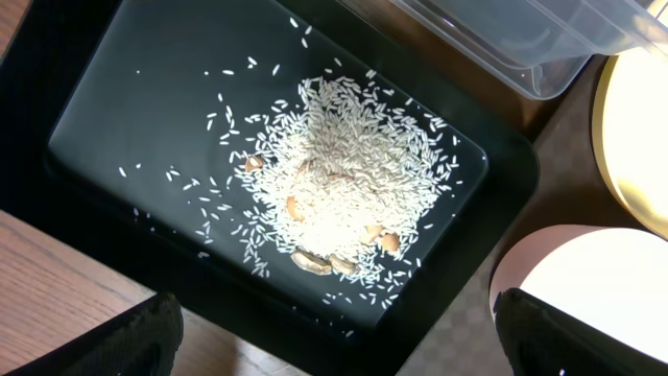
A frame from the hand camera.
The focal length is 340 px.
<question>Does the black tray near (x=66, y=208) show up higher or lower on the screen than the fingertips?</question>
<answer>Higher</answer>
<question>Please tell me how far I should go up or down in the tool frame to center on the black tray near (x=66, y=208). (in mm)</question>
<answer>Down: 27 millimeters</answer>
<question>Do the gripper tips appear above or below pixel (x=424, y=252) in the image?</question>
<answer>Below</answer>
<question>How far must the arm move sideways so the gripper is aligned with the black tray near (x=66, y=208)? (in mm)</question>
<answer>Left: 162 millimeters</answer>
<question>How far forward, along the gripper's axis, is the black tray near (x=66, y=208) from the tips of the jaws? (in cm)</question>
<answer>10.4 centimeters</answer>
